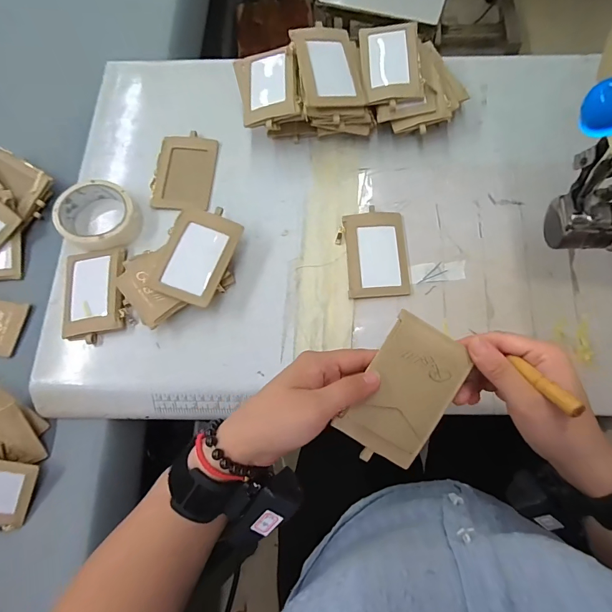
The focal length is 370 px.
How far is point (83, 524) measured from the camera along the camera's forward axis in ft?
1.40

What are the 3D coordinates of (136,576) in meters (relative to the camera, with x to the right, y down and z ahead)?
(-0.129, 0.211, 0.278)

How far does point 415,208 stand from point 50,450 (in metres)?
0.54

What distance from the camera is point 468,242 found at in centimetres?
44.2

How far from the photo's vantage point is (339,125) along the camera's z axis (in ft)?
1.56

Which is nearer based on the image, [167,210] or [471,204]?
[471,204]

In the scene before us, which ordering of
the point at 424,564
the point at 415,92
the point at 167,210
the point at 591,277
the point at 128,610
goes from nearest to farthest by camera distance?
1. the point at 424,564
2. the point at 128,610
3. the point at 591,277
4. the point at 415,92
5. the point at 167,210

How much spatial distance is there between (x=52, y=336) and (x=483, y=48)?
1651 millimetres

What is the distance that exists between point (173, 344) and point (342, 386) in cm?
26.2

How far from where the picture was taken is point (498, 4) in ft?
4.65

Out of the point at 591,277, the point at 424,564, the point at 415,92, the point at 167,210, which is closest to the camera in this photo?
the point at 424,564

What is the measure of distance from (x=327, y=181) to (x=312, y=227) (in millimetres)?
69

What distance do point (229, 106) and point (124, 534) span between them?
524 millimetres

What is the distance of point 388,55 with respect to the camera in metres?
0.48

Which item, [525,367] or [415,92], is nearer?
[525,367]

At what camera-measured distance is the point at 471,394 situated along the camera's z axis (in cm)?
28.9

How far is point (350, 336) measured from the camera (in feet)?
1.40

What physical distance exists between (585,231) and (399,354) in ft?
0.61

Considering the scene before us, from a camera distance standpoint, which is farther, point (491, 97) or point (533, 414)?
point (491, 97)

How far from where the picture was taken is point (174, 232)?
1.475 feet

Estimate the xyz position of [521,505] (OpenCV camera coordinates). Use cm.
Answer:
(18.3, 16.8, 27.6)

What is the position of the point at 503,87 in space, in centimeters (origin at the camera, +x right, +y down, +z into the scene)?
(28.1, -30.4, 51.9)

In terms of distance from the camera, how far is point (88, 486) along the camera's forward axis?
440 millimetres
